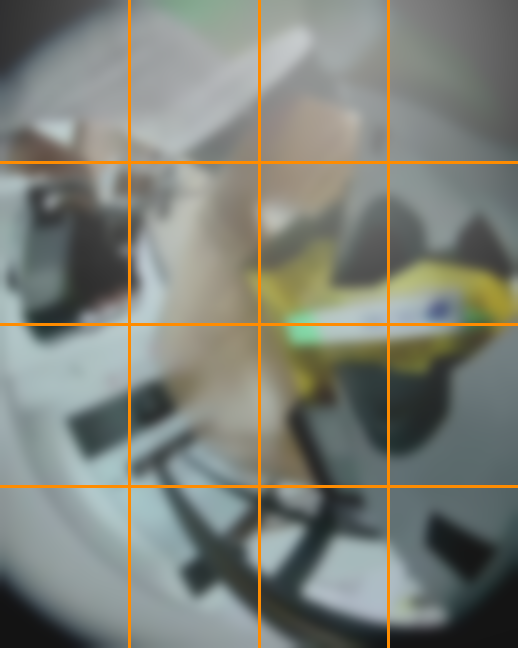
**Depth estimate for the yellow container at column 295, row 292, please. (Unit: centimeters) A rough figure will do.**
About 17 cm

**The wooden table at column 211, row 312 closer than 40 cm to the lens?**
Yes

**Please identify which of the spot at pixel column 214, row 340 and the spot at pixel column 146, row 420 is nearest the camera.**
The spot at pixel column 214, row 340

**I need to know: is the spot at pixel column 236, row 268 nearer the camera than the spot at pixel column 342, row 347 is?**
No

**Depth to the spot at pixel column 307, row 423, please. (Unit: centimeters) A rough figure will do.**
About 13 cm

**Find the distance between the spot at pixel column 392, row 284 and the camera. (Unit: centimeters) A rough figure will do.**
About 11 cm

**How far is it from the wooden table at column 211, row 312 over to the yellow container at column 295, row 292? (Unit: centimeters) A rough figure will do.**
About 17 cm

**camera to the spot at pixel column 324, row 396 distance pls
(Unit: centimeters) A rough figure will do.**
About 17 cm

